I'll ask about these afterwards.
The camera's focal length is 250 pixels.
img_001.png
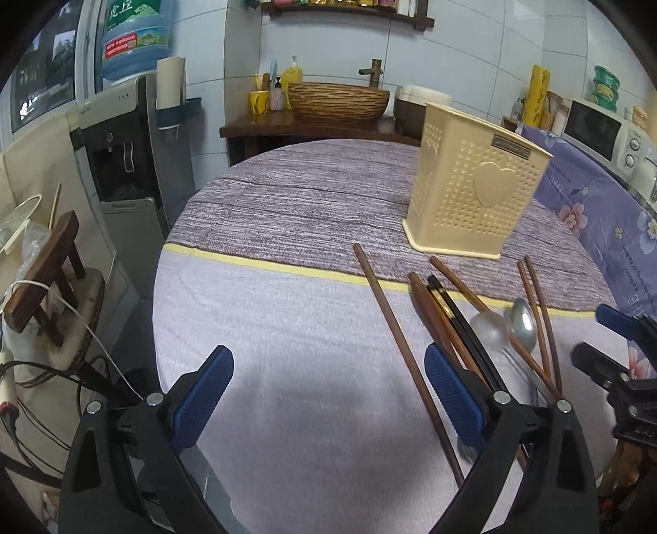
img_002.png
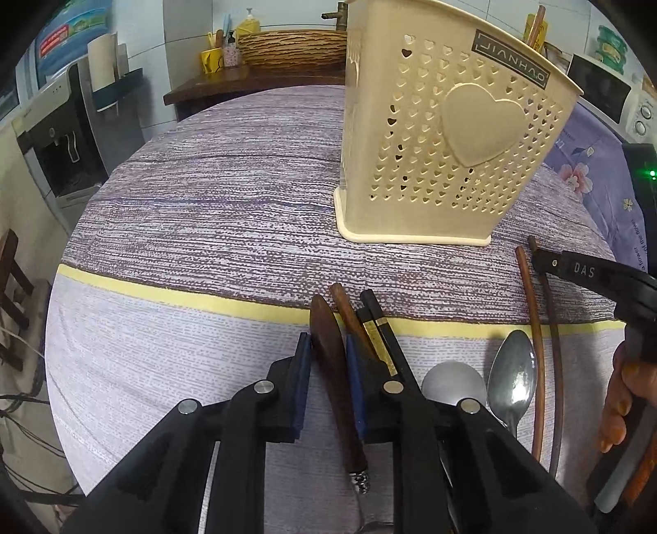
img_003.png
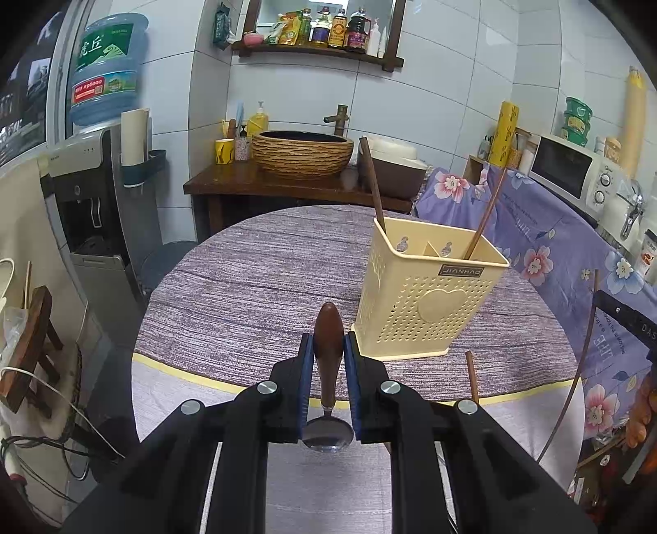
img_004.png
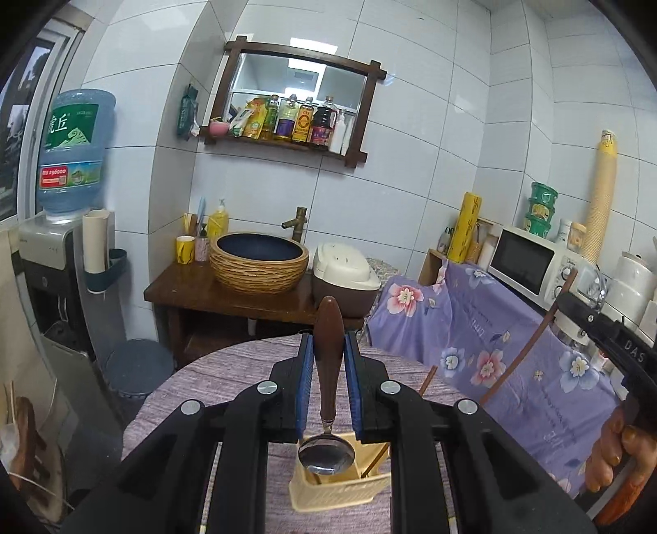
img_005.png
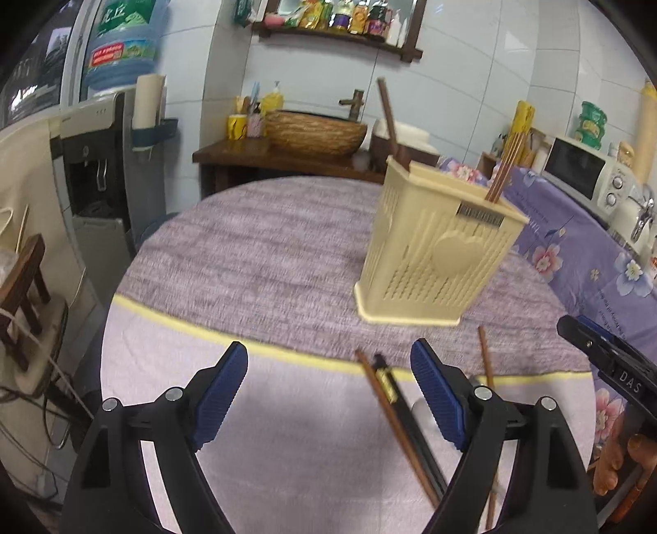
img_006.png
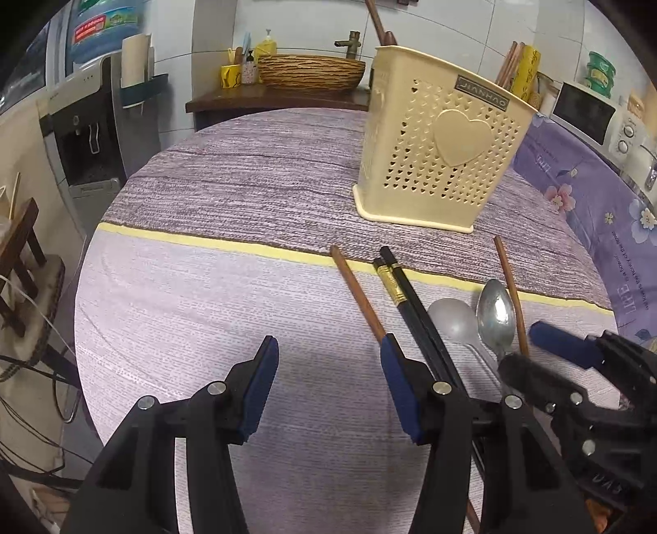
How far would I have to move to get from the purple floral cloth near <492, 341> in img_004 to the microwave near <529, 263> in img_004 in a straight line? 352mm
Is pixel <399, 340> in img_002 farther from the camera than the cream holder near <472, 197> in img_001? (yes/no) no
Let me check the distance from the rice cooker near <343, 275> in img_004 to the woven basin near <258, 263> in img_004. 268mm
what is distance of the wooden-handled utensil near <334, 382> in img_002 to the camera 111mm
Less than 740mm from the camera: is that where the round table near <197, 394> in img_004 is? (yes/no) yes
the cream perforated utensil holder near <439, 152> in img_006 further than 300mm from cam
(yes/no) no
